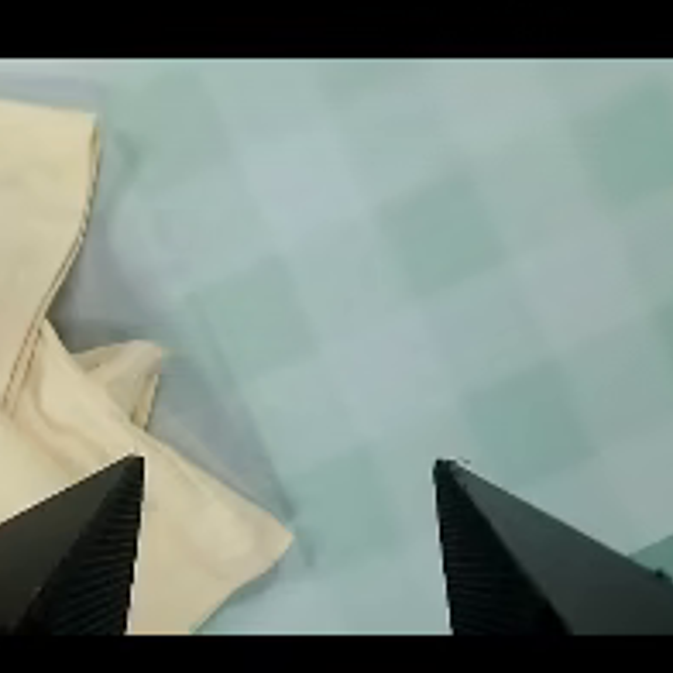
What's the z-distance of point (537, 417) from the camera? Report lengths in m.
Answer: It's 0.311 metres away.
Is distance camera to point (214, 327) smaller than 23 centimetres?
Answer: No
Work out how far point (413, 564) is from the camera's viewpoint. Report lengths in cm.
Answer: It's 30.8 centimetres away.
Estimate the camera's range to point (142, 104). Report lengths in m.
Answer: Maybe 0.311 metres.
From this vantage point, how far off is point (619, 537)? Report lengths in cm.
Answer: Point (619, 537) sits about 31.0 centimetres away.
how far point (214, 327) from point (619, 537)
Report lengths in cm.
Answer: Straight line: 17.0 centimetres.
